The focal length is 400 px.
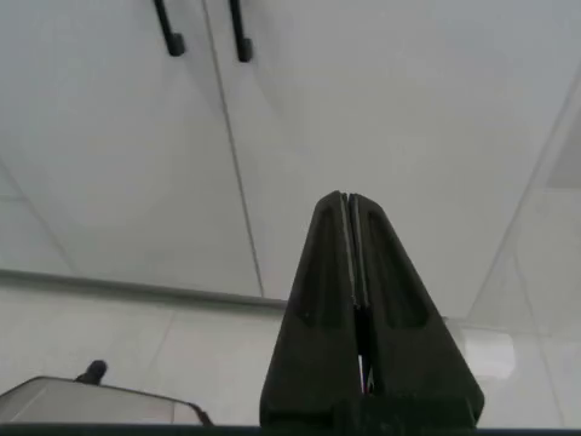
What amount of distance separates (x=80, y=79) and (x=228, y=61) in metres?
0.193

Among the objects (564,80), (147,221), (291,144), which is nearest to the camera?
(564,80)

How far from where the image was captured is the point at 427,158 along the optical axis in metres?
0.497

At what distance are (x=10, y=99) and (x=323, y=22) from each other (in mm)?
426

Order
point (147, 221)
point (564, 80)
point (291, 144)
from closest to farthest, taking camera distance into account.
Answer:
point (564, 80) → point (291, 144) → point (147, 221)

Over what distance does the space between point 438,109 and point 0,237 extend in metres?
0.805

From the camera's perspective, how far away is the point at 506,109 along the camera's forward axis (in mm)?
434

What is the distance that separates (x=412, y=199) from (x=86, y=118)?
45.1cm

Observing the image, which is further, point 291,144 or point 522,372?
point 522,372

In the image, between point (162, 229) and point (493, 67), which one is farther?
point (162, 229)

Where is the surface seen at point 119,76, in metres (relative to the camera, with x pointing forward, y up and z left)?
(0.490, 0.170, 0.206)

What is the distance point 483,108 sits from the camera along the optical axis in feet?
1.434

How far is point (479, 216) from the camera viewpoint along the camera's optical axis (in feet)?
1.797

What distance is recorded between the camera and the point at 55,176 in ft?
2.074

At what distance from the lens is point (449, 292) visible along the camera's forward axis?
674 millimetres

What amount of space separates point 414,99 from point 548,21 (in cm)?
14.5

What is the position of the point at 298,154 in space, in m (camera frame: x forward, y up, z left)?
(0.527, 0.084, -0.010)

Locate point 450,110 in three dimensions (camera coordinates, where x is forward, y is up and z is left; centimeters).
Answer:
(44.6, 12.4, -18.5)

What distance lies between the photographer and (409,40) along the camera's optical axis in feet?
1.315

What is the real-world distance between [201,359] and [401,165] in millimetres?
567

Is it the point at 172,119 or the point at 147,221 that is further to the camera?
the point at 147,221

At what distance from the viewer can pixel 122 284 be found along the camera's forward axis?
2.992ft

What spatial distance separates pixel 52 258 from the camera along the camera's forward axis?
0.801 metres
